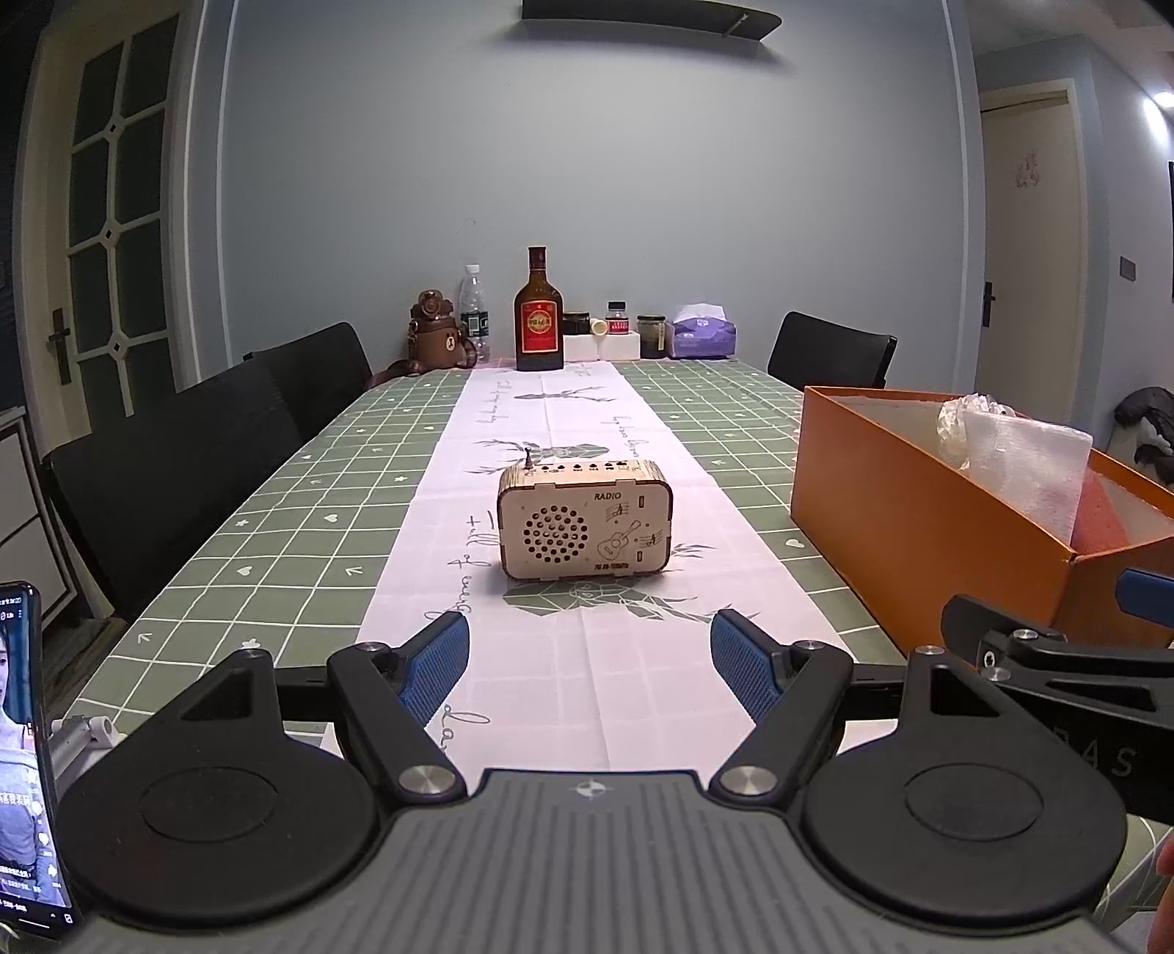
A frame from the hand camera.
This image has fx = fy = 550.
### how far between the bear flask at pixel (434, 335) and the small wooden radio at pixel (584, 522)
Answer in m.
0.879 m

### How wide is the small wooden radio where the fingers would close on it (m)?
0.080 m

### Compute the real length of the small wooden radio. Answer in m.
0.116 m

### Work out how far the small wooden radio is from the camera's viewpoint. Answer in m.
0.357 m

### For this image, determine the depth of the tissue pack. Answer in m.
1.176 m

